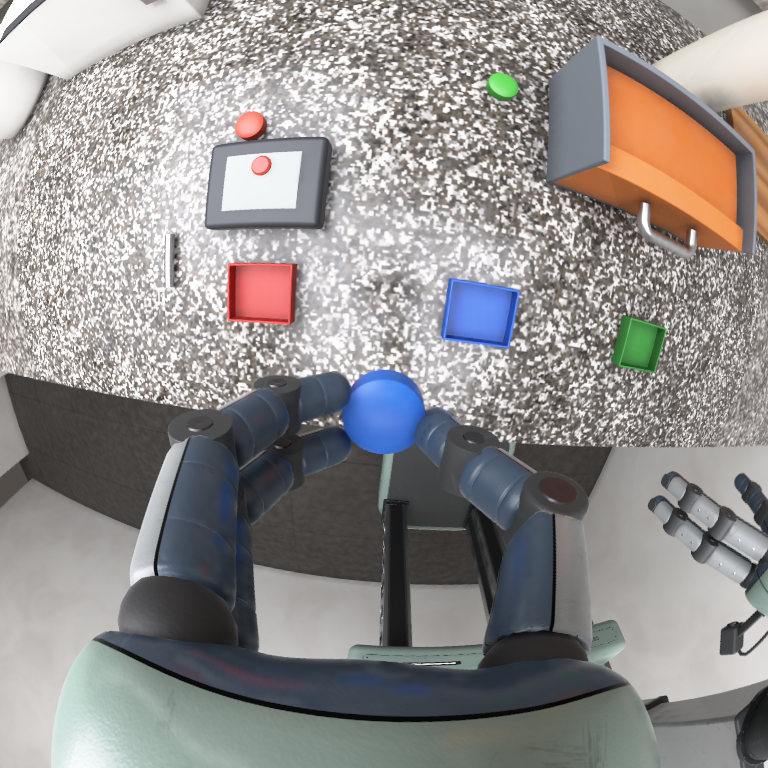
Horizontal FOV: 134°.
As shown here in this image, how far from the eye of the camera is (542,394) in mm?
351

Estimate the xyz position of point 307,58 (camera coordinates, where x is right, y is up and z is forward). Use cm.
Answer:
(-8.0, 34.0, 21.4)

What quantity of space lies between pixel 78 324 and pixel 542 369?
0.628 meters

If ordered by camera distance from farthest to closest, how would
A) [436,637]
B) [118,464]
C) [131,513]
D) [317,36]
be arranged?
[131,513]
[118,464]
[436,637]
[317,36]

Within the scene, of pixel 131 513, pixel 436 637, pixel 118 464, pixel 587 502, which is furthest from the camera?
pixel 131 513

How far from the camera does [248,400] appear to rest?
8.8 centimetres

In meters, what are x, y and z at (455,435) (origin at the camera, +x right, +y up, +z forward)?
(0.023, -0.017, 0.105)

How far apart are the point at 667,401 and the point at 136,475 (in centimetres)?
238.4

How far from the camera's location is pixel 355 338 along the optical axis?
0.332m

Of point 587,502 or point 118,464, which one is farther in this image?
point 118,464

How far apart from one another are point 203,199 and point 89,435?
217.4 cm

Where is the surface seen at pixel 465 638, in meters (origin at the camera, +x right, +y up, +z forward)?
(0.473, -1.479, 1.460)

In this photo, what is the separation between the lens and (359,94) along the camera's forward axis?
0.235 metres

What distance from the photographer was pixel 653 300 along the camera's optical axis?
0.987 feet

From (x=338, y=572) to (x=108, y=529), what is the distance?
1.814 m

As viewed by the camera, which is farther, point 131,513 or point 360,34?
point 131,513

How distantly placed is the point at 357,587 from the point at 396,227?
6.802ft

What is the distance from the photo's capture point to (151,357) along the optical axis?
343mm

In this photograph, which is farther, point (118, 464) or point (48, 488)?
point (48, 488)

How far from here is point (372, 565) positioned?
176.5 centimetres

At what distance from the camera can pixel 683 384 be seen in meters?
0.341

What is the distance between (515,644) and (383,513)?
50.95 inches

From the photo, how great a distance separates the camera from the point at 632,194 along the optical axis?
205 mm
